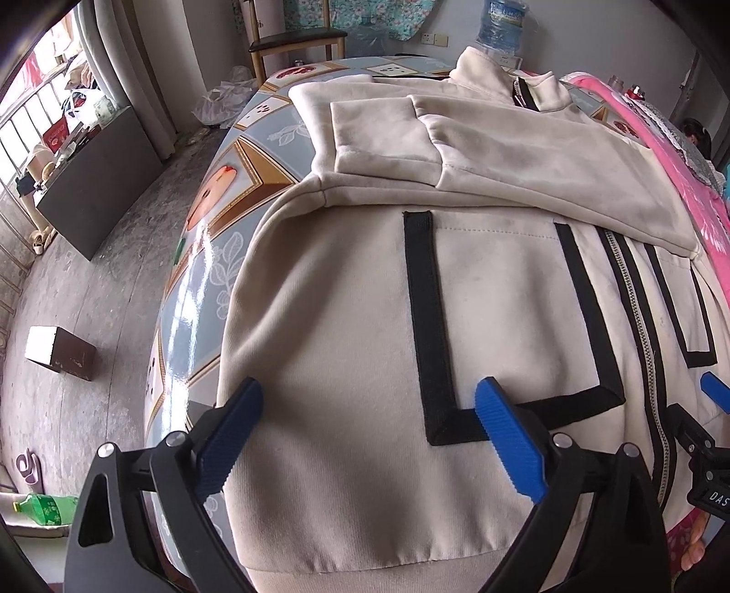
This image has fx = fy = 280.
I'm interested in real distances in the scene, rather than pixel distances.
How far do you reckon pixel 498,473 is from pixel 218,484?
4 inches

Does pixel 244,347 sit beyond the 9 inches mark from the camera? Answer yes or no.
no

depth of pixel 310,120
7 inches

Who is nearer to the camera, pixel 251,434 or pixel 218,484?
pixel 218,484

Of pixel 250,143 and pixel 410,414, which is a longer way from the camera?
pixel 250,143

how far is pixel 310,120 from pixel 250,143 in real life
3 inches

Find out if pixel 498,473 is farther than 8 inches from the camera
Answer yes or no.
no

